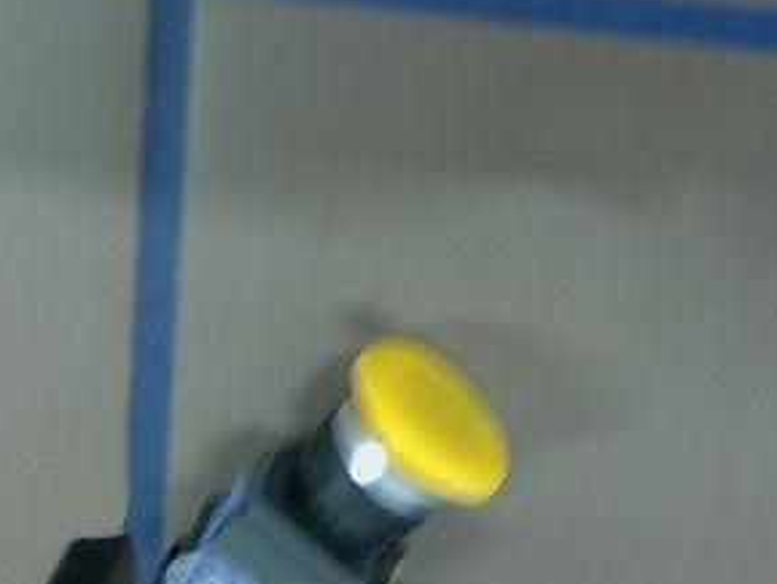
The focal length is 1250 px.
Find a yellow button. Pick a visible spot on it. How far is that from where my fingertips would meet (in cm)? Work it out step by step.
Where the fingertips would meet: at (507, 560), depth ≈ 16.0 cm
Yellow button: at (423, 410), depth ≈ 25.3 cm
Forward = object depth − fingertip depth = 25.3 − 16.0 = 9.3 cm
Right of the fingertips ≈ -1.0 cm
Down from the fingertips ≈ 0.3 cm
Total distance = √(forward² + right² + down²) = √(9.3² + (-1.0)² + 0.3²) = 9.4 cm
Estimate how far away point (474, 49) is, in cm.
26.3
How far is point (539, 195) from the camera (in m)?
0.267
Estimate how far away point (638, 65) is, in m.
0.261
